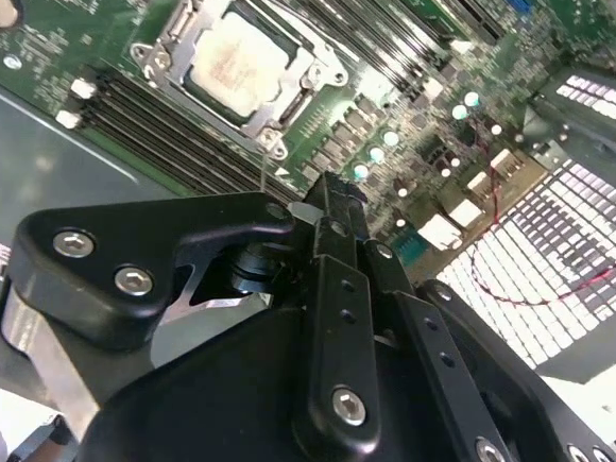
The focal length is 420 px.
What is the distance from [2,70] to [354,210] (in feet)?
0.714

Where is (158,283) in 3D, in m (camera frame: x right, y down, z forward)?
(-0.025, 0.009, 0.072)

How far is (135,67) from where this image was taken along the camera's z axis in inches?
8.96

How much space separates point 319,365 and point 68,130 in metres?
0.238

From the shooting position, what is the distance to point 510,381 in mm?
94

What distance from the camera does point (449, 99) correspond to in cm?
24.1

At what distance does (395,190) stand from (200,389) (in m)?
0.223

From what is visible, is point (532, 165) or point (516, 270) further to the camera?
point (532, 165)

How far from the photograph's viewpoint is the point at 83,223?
75mm

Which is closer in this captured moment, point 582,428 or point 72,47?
point 582,428

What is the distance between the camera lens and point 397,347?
91mm

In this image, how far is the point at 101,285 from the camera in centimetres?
6.6

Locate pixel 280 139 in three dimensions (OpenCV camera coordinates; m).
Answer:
(-0.016, -0.055, 0.251)

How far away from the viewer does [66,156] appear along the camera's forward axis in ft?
0.751

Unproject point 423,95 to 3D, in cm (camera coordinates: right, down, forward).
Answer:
(6.1, -7.2, 22.2)

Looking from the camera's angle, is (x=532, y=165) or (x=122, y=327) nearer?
(x=122, y=327)

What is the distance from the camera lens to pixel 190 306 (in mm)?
98

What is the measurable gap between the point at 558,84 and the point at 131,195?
0.249 metres

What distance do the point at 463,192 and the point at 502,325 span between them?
8.3cm

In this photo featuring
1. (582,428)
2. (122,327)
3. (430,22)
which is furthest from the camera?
(430,22)

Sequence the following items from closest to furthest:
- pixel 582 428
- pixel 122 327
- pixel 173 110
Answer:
1. pixel 122 327
2. pixel 582 428
3. pixel 173 110

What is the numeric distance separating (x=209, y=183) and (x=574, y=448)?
0.740 feet

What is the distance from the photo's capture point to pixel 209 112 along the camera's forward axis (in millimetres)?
236
